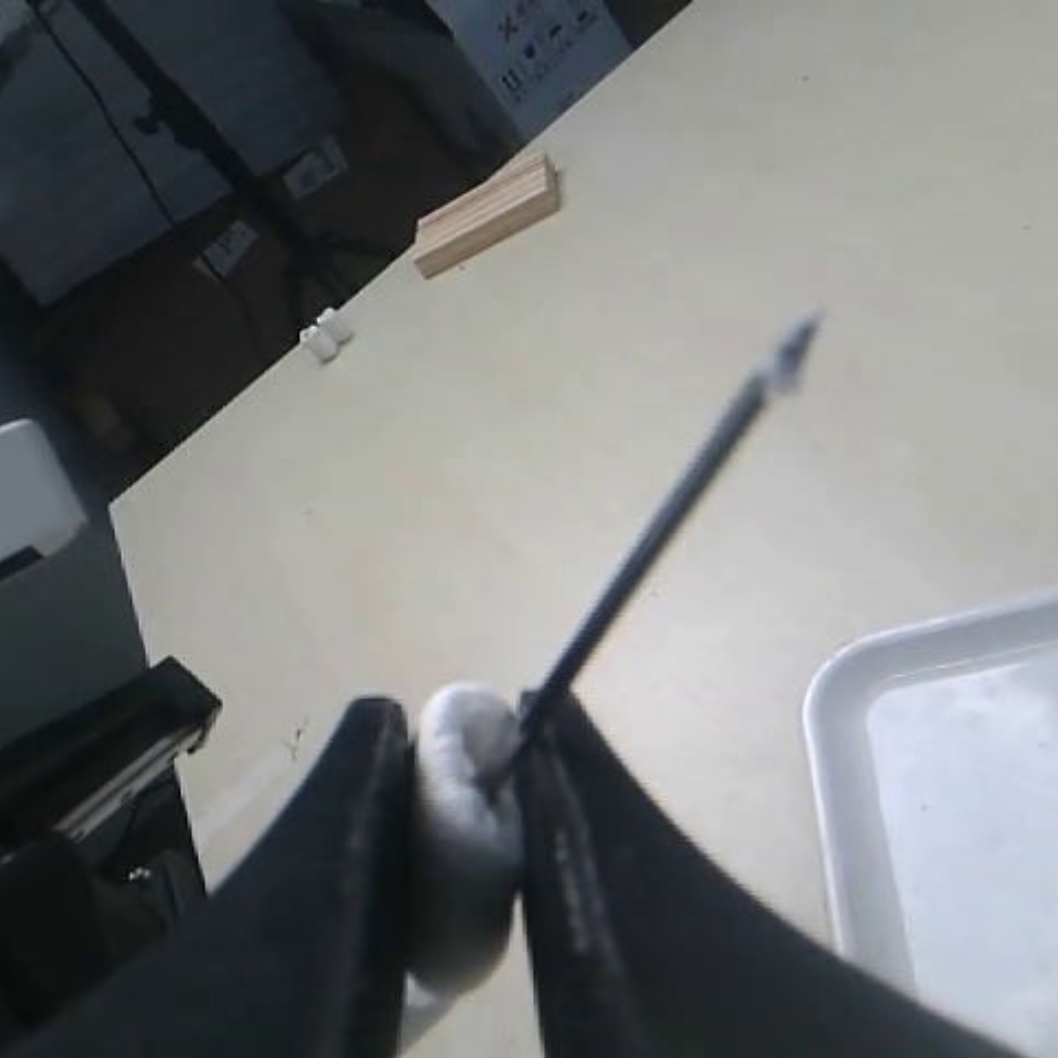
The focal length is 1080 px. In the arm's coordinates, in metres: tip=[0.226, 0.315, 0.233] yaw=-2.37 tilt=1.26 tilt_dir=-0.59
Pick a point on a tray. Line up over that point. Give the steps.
Tray: at (988, 743)
Spot straight below the gripper: (466, 788)
Offset right in the picture: about 0.046 m
Offset up in the picture: about 0.135 m
Picture right, in the arm's axes = (cos(yaw), sin(yaw)) = (cos(-2.37), sin(-2.37)) = (-0.717, -0.697)
Picture up, in the arm's axes = (-sin(yaw), cos(yaw)) = (0.697, -0.717)
Move = offset right * picture right + offset up * picture up = 0.046 * (-0.717, -0.697) + 0.135 * (0.697, -0.717) = (0.061, -0.129) m
New position = tip + move = (0.226, 0.315) + (0.061, -0.129) = (0.287, 0.186) m
Length of the move = sqrt(0.061^2 + (-0.129)^2) = 0.143 m
Lined up to begin with (within 0.02 m)? 0.143 >= 0.02, so no
